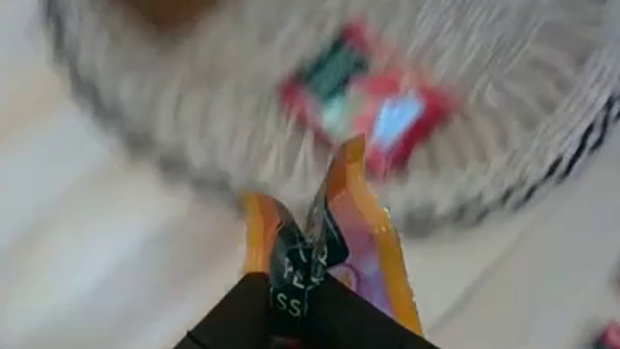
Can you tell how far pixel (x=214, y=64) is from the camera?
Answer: 29.4 cm.
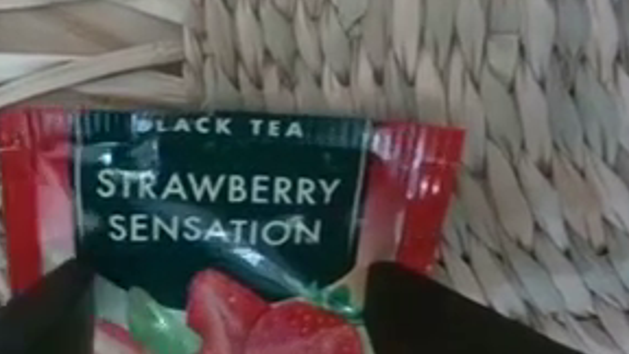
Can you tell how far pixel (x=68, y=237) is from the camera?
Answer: 9.4 cm.
